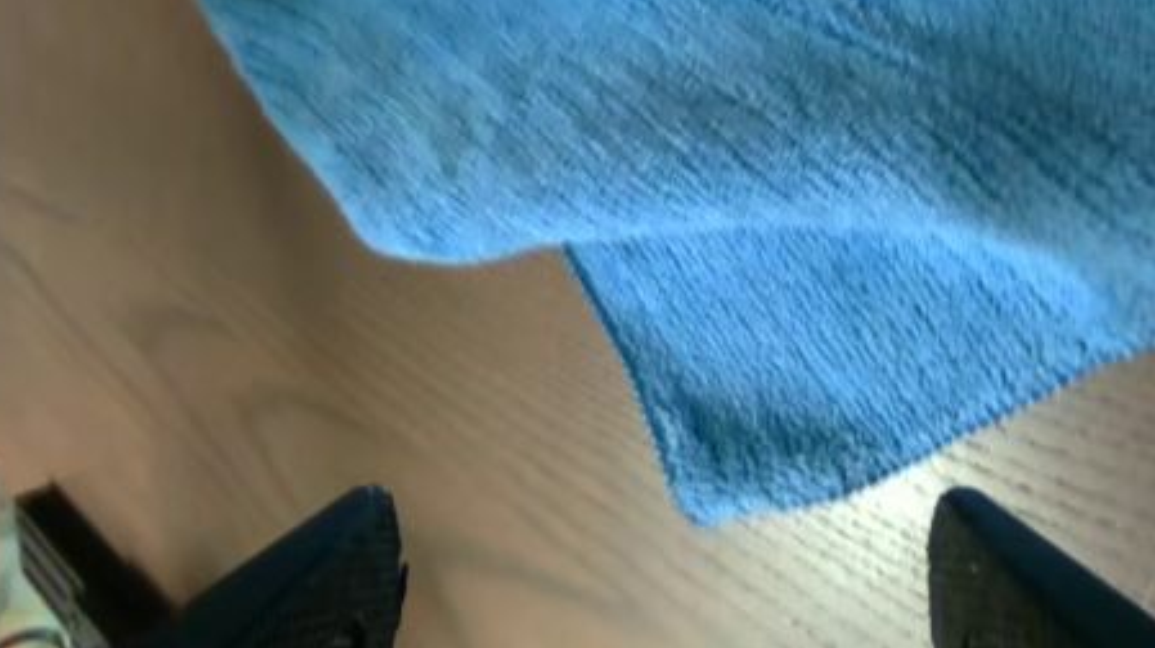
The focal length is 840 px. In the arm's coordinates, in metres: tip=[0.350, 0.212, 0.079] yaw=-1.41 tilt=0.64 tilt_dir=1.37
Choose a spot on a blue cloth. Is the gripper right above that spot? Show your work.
Blue cloth: at (865, 52)
Spot straight below the gripper: (910, 348)
Error right in the picture ≈ -0.009 m
Error up in the picture ≈ 0.056 m
Picture right, in the arm's axes = (cos(yaw), sin(yaw)) = (cos(-1.41), sin(-1.41)) = (0.160, -0.987)
Picture up, in the arm's axes = (-sin(yaw), cos(yaw)) = (0.987, 0.160)
Move = error right × picture right + error up × picture up = -0.009 × (0.160, -0.987) + 0.056 × (0.987, 0.160) = (0.054, 0.018) m
Target = tip + move = (0.350, 0.212) + (0.054, 0.018) = (0.404, 0.230) m
Distance to move = √(0.054² + 0.018²) = 0.057 m
Lined up (within 0.02 m)? 0.057 ≥ 0.02, so no
